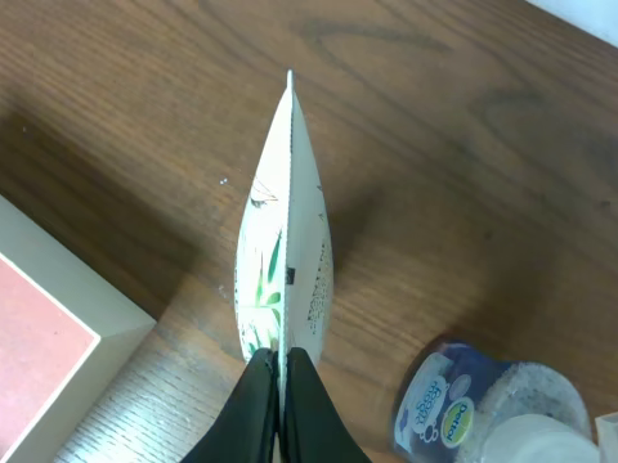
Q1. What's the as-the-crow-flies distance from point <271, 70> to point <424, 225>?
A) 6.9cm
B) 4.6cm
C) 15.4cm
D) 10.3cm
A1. C)

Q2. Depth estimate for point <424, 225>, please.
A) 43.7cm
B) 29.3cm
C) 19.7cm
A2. B)

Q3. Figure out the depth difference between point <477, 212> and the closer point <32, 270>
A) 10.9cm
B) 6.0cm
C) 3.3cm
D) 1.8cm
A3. A)

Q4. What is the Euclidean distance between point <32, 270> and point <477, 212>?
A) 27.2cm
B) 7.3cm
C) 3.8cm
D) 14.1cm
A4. A)

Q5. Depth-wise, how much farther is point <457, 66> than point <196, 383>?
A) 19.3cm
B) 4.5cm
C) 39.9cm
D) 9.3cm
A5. B)

